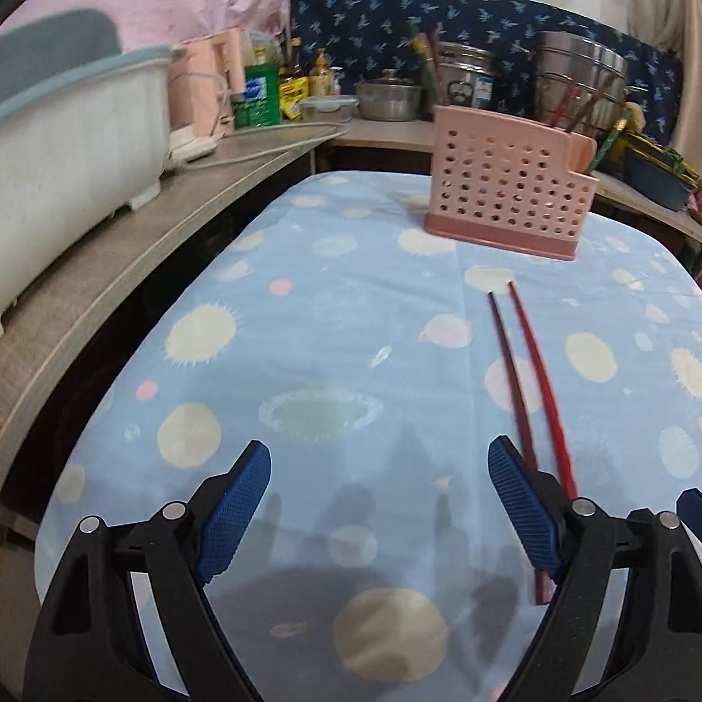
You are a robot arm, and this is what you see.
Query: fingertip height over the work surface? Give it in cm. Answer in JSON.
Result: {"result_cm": 5.1}
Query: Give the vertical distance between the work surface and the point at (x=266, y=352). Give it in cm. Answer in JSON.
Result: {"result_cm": 0.0}
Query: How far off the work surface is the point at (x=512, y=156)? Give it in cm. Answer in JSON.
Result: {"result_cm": 10.3}
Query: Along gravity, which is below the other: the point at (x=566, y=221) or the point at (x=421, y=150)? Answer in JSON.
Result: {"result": "point at (x=421, y=150)"}
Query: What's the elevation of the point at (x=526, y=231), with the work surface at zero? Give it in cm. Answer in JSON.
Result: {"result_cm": 2.4}
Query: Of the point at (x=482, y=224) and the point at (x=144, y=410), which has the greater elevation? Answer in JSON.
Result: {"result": "point at (x=482, y=224)"}
